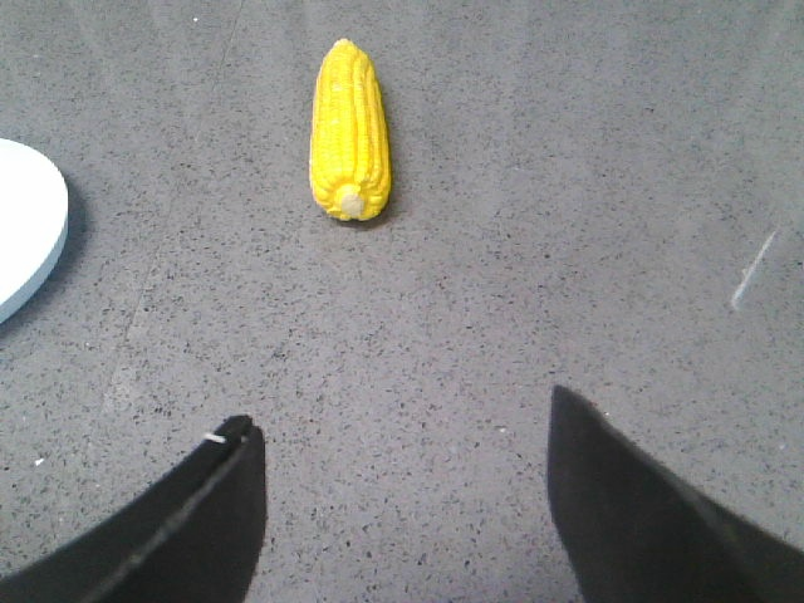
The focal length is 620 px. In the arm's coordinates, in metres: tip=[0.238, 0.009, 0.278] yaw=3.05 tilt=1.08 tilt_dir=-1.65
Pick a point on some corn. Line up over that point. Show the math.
Corn: pixel (348, 130)
Spot straight below the gripper: below the picture
Offset right in the picture ~ -0.037 m
Offset up in the picture ~ 0.270 m
Picture right, in the arm's axes = (cos(yaw), sin(yaw)) = (cos(3.05), sin(3.05)) = (-0.996, 0.091)
Picture up, in the arm's axes = (-sin(yaw), cos(yaw)) = (-0.091, -0.996)
Move = offset right * picture right + offset up * picture up = -0.037 * (-0.996, 0.091) + 0.270 * (-0.091, -0.996) = (0.012, -0.272) m
New position = tip + move = (0.238, 0.009) + (0.012, -0.272) = (0.250, -0.263) m
Distance to move = sqrt(0.012**2 + (-0.272)**2) = 0.272 m
Lined up already (within 0.02 m)? 0.272 >= 0.02, so no
